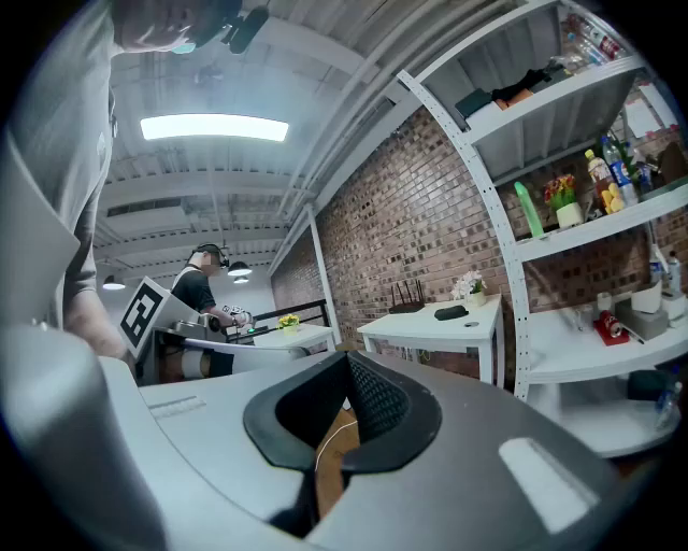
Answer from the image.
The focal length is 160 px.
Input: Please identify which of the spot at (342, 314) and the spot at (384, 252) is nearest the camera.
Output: The spot at (384, 252) is in front.
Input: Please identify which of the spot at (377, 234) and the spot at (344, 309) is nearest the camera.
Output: The spot at (377, 234) is in front.
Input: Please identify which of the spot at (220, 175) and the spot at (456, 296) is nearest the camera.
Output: The spot at (456, 296) is in front.
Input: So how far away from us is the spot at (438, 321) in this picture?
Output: Roughly 0.77 m from the viewpoint.
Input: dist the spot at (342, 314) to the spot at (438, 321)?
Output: ~1.75 m
